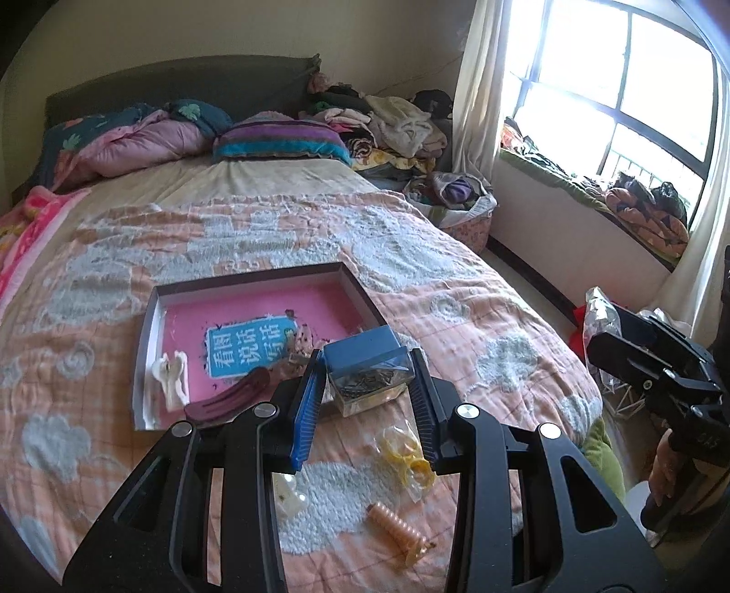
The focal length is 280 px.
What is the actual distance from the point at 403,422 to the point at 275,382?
14.4 cm

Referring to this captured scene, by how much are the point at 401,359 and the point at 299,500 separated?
0.606ft

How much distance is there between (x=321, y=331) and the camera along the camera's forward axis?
0.37 m

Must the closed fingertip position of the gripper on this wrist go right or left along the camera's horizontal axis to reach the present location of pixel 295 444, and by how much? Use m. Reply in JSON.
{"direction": "left", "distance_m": 0.019}

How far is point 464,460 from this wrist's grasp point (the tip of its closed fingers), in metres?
0.07

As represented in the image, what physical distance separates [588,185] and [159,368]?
75.45 inches

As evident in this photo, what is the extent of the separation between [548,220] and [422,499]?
67.35 inches

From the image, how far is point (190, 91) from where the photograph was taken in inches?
48.62

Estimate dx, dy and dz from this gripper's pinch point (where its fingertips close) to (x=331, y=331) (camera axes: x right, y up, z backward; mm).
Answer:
(-42, -20, -239)

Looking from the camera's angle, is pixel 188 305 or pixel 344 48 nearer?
pixel 188 305

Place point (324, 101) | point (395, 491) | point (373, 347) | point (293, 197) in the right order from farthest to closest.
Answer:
1. point (324, 101)
2. point (293, 197)
3. point (395, 491)
4. point (373, 347)

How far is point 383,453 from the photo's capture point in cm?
25.1

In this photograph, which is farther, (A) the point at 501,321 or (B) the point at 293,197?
(B) the point at 293,197

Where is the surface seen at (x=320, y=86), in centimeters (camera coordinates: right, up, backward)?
(-30.5, 141.1, -156.0)

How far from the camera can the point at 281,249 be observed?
516 millimetres

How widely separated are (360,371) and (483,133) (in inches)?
75.79

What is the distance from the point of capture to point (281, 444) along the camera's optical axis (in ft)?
0.22

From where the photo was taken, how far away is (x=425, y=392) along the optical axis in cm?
8.9

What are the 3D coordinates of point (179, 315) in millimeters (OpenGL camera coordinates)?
(-262, -35, -335)

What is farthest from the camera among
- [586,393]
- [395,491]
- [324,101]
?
[324,101]

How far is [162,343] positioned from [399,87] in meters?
2.43

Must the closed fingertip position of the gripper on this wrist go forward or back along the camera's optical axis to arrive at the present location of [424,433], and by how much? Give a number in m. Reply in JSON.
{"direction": "back", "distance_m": 0.053}

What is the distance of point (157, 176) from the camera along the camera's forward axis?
80.0 centimetres

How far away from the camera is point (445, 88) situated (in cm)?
168.0

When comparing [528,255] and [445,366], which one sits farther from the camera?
[528,255]

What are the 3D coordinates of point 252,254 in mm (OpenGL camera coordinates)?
(-205, 66, -486)

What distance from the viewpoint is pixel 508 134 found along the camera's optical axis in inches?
61.61
